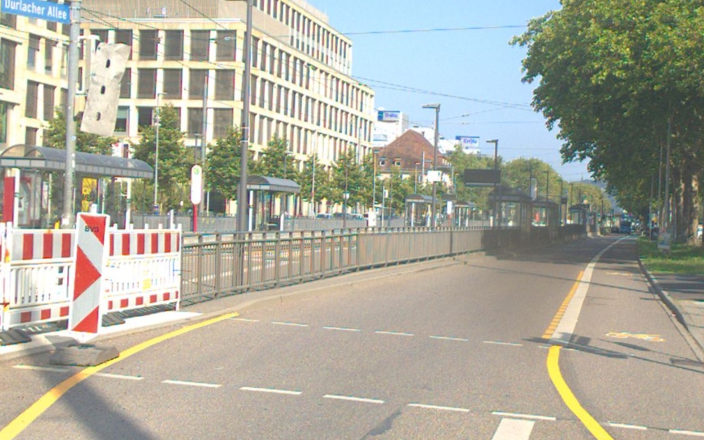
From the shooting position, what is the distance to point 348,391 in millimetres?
10313

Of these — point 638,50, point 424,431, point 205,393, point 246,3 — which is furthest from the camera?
point 638,50

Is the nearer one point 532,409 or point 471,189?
point 532,409

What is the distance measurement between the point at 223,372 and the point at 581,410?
3455mm

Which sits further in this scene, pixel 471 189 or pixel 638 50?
pixel 471 189

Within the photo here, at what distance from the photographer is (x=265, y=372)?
11182 mm

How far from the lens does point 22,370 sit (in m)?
10.3

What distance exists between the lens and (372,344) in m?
14.0

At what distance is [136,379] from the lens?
1045cm

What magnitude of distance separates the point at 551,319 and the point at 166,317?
7306 mm

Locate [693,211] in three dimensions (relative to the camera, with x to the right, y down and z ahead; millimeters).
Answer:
(21848, -482, 71063)

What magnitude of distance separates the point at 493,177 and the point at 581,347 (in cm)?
3518

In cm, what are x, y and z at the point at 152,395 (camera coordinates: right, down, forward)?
(-169, 142, 961)

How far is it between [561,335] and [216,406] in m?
8.66

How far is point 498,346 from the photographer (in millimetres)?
14805

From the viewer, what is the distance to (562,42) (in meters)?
41.8

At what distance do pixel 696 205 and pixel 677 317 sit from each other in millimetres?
51731

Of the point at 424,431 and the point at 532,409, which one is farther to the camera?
the point at 532,409

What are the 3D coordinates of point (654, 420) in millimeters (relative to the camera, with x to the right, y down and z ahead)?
(2567, 1622, 9457)

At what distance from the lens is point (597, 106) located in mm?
45545

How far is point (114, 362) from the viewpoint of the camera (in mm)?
10303

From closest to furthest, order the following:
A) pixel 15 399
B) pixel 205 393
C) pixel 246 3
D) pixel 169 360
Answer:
pixel 15 399 < pixel 205 393 < pixel 169 360 < pixel 246 3

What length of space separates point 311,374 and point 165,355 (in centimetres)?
180
